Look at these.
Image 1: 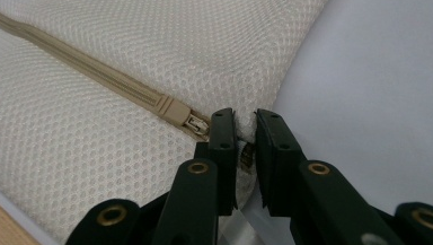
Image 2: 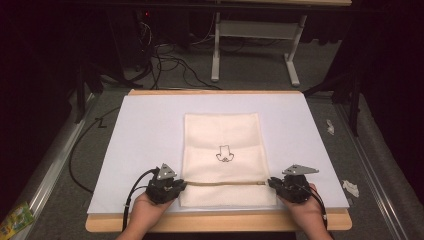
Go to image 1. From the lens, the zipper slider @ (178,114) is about 4.6 inches away.
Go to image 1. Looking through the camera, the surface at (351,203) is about 2.2 inches away.
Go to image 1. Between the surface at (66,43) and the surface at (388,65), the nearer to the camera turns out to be the surface at (388,65).
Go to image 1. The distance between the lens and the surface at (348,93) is 5.5 inches.
